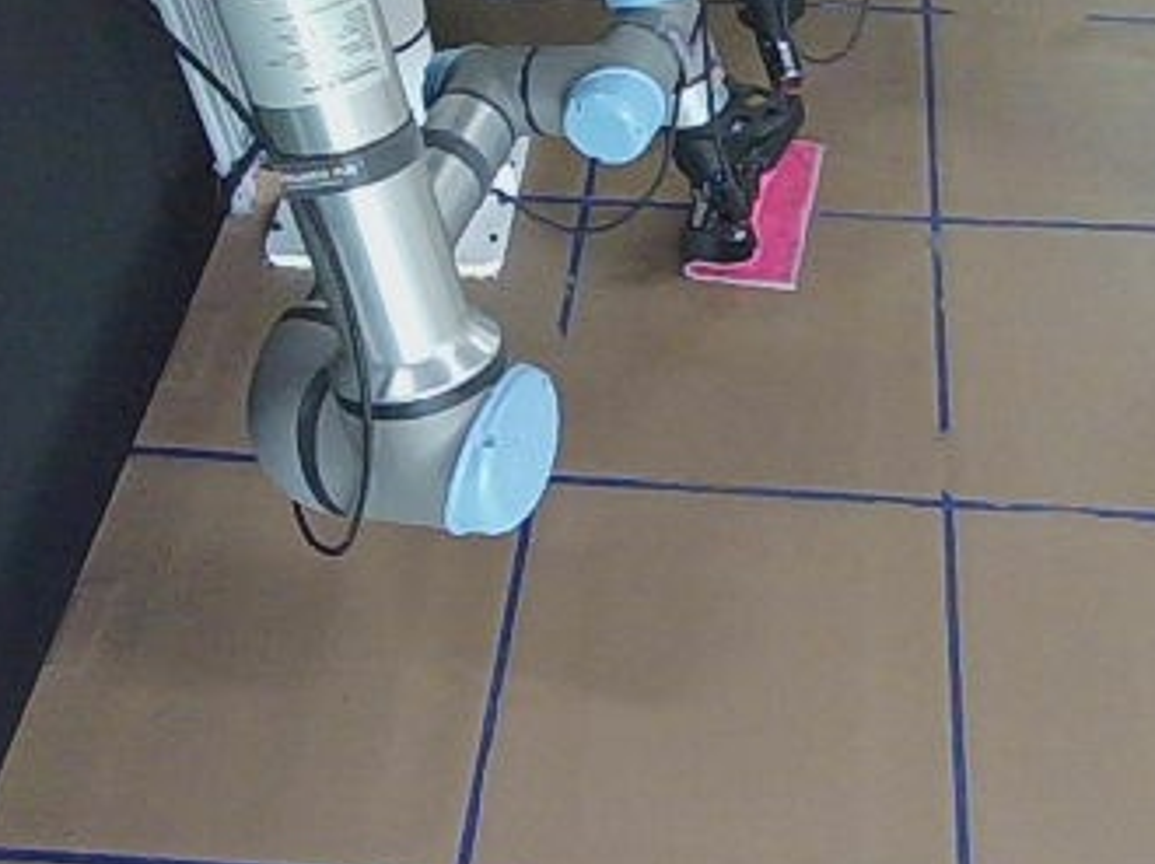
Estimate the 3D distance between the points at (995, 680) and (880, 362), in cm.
38.2
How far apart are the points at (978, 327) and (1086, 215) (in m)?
0.233
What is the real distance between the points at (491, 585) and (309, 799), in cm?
24.6
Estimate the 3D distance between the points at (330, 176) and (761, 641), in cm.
58.5
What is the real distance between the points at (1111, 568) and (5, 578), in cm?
104.8
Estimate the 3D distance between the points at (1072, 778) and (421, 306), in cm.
66.2
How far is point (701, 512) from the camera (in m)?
1.234
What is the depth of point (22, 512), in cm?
125.2
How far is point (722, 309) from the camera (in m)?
1.396
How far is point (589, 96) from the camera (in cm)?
105.3
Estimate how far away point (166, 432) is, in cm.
129.4
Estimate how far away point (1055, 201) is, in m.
1.498
